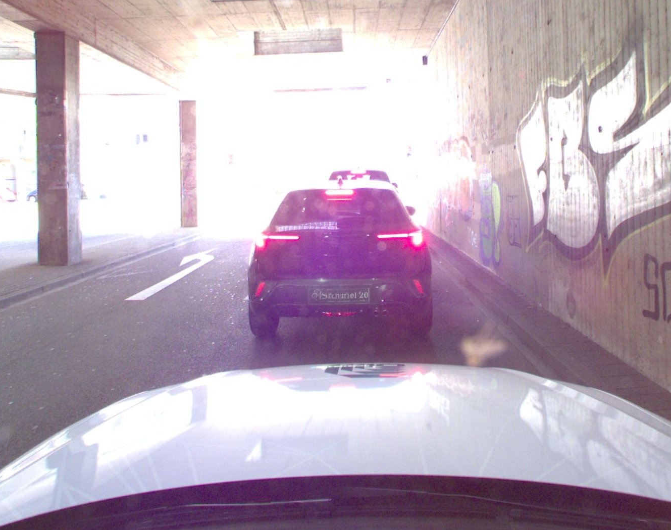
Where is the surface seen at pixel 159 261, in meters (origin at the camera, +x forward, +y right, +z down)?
(9.66, -3.33, -0.12)

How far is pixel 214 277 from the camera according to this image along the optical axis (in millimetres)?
8098

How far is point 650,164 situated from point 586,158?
0.96 metres

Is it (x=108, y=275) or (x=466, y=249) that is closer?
(x=108, y=275)

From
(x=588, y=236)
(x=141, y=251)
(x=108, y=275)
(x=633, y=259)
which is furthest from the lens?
(x=141, y=251)

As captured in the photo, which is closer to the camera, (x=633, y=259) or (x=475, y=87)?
(x=633, y=259)

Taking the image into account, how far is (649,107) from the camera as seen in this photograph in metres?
3.16

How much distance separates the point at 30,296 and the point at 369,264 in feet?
16.5

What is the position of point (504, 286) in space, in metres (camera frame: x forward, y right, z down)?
(6.50, 2.23, 0.26)

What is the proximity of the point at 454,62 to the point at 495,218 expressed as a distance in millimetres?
3964

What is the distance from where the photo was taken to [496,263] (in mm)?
7172

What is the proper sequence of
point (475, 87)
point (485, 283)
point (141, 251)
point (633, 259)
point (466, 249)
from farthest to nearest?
point (141, 251) > point (466, 249) > point (475, 87) > point (485, 283) > point (633, 259)

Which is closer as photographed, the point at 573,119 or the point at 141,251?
the point at 573,119

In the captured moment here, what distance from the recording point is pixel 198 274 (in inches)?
329

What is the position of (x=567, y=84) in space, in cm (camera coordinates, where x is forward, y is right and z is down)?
(432, 221, -168)

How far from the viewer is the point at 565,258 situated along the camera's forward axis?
15.6 ft

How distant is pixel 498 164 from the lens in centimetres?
671

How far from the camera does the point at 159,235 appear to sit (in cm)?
1344

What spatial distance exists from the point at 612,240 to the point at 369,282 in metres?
2.03

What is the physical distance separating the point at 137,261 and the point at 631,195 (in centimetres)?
862

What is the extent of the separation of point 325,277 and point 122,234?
1230cm

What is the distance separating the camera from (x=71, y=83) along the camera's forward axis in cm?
853

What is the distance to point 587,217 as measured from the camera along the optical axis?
13.9 ft
